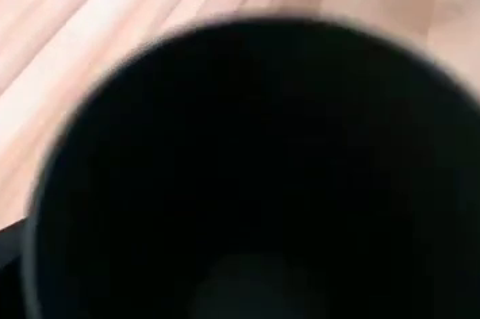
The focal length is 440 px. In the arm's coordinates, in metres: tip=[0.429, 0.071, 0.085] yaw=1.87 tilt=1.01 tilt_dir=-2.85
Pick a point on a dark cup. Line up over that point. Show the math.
Dark cup: pixel (291, 219)
Going straight down, the gripper lands at: (247, 288)
Error right in the image ~ 0.012 m
Error up in the image ~ 0.013 m
Image right, in the arm's axes = (cos(yaw), sin(yaw)) = (cos(1.87), sin(1.87)) = (-0.295, 0.956)
Image up, in the arm's axes = (-sin(yaw), cos(yaw)) = (-0.956, -0.295)
Move = error right * image right + error up * image up = 0.012 * (-0.295, 0.956) + 0.013 * (-0.956, -0.295) = (-0.016, 0.008) m
Goal = tip + move = (0.429, 0.071) + (-0.016, 0.008) = (0.413, 0.079) m
Distance to move = sqrt((-0.016)**2 + 0.008**2) = 0.018 m
Lined up already (within 0.02 m)? 0.018 < 0.02, so yes
